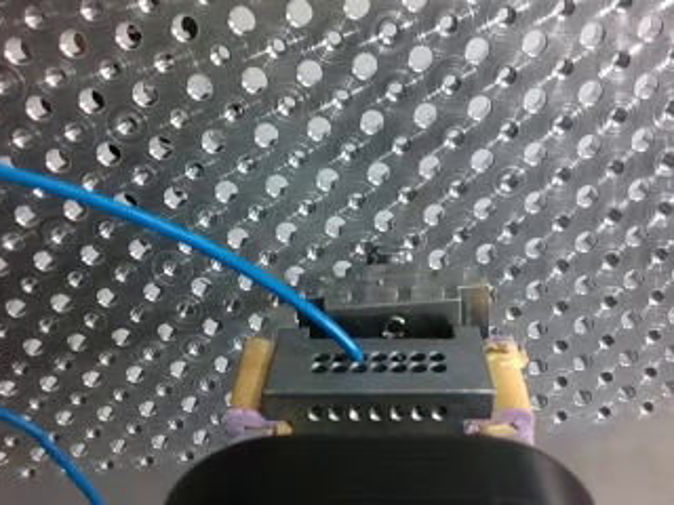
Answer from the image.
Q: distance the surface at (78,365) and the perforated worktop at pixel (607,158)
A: About 10.0 in, straight-line.
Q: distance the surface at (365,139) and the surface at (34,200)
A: About 5.5 in, straight-line.
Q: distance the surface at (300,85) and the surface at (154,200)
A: About 3.1 in, straight-line.
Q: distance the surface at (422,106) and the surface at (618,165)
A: About 3.4 in, straight-line.
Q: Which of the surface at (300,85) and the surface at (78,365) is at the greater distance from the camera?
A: The surface at (78,365) is further away.
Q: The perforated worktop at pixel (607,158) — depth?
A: That's 10.1 in.
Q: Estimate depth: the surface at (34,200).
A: The camera is 10.6 in from the surface at (34,200).
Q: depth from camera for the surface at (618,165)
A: Its depth is about 10.1 in.
